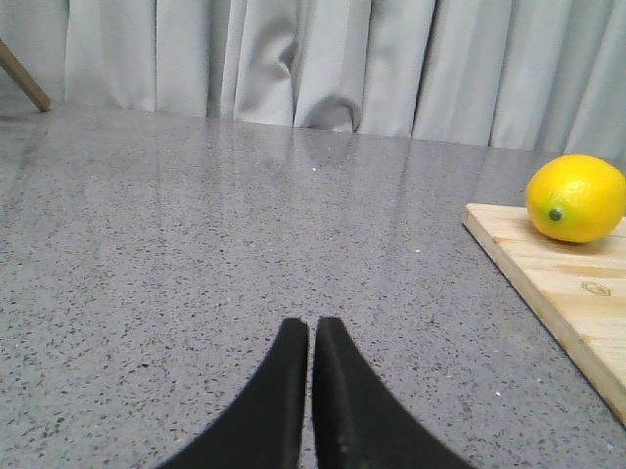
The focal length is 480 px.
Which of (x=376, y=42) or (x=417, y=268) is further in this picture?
(x=376, y=42)

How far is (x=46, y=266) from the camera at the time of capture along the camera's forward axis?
290 millimetres

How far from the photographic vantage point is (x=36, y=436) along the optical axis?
0.597ft

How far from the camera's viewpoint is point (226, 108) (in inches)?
27.89

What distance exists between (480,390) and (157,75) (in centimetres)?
61.1

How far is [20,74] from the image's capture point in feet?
1.898

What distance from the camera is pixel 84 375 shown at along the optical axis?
0.696 ft

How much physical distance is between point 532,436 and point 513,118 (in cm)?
60.7

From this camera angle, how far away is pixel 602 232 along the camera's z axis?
1.116 ft

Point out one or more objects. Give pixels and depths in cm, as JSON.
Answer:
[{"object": "yellow lemon", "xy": [575, 197], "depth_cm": 32.9}]

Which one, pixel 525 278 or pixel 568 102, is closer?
pixel 525 278

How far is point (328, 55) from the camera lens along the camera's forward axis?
66.7cm

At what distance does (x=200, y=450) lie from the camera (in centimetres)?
6.1

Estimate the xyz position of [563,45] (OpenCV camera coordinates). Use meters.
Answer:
(0.353, -0.239, 0.687)

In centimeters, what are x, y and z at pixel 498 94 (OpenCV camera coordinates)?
(27.5, -17.9, 72.1)

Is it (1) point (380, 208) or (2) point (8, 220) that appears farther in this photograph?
(1) point (380, 208)

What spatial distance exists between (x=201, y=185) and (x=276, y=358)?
0.376 m
